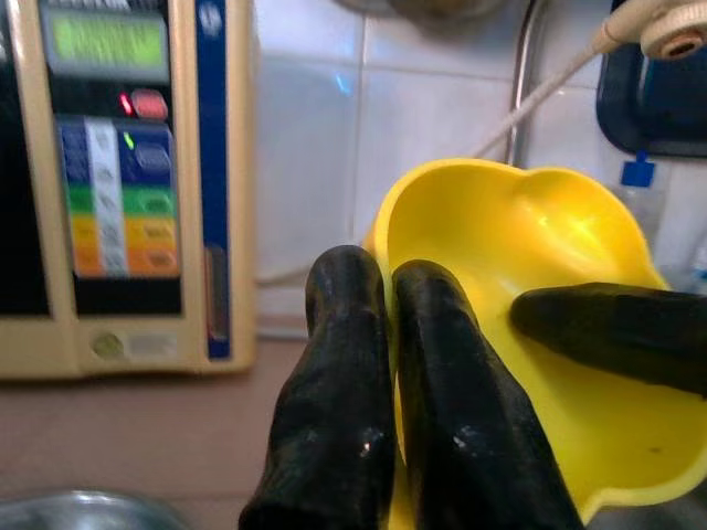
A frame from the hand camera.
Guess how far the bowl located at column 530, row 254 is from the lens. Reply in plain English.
I'd say 17.0 centimetres.
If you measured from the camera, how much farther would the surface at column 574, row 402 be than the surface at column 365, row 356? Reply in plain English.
8.1 centimetres farther.
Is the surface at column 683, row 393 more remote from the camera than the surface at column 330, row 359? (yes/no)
Yes
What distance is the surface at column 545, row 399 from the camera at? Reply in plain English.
Depth: 14.7 centimetres.
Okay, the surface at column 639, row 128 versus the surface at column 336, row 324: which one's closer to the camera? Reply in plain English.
The surface at column 336, row 324, I think.
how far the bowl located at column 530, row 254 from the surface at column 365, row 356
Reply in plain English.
Roughly 12.5 centimetres.
